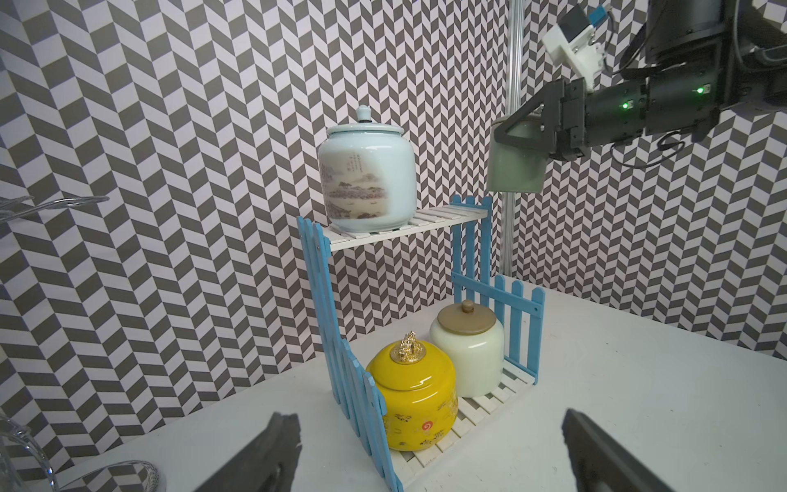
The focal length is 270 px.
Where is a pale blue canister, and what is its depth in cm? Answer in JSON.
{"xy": [365, 156], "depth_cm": 31.0}
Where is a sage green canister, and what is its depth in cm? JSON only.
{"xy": [517, 166], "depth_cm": 35.9}
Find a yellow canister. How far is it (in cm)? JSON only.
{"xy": [411, 370], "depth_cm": 36.2}
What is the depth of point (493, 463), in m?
0.361
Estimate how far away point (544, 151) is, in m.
0.329
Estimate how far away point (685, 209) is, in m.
0.613
